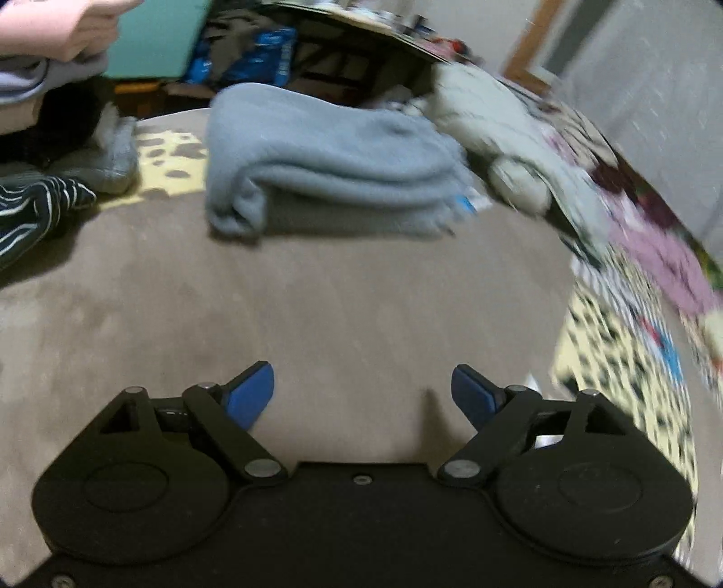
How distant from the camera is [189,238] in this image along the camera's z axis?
0.190 m

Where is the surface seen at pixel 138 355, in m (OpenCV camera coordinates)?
(-0.102, 0.029, 0.127)

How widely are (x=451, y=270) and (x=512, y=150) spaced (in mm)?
349

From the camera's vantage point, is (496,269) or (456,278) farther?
(496,269)

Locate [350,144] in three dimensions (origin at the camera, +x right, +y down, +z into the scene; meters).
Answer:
(-0.010, -0.111, 0.235)

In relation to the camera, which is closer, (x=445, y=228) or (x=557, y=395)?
(x=557, y=395)

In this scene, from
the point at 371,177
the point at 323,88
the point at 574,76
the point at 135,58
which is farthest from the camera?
the point at 323,88

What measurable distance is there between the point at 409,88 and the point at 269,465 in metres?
1.845

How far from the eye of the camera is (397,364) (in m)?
0.188

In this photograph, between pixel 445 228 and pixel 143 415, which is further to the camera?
pixel 445 228

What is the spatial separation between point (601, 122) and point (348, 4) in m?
1.156

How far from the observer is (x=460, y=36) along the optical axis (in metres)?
1.339

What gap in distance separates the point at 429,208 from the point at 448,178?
36 millimetres

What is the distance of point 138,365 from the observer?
12.4 cm

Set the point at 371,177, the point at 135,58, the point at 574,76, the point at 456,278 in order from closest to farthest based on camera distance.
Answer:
the point at 371,177 → the point at 456,278 → the point at 135,58 → the point at 574,76

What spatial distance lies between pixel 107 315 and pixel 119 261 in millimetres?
39

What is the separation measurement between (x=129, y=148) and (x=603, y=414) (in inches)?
11.04

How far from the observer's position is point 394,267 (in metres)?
0.254

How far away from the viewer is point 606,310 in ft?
1.307

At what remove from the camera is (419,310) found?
23.0 centimetres

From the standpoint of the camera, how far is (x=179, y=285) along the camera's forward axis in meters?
0.164

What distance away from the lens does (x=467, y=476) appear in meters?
0.057

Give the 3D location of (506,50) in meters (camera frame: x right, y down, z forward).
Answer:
(0.709, -1.200, 1.239)
